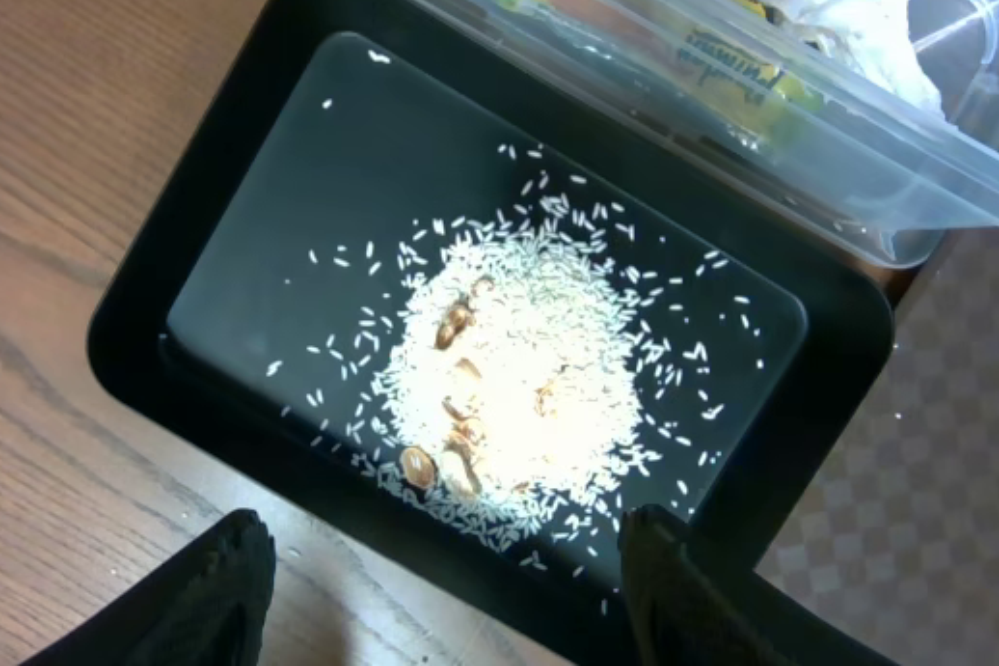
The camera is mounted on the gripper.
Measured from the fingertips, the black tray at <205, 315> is 21 cm away.
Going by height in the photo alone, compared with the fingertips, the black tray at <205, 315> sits higher.
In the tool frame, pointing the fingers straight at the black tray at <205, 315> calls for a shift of 10 cm left and 5 cm down.
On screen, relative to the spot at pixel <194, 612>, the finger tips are higher.
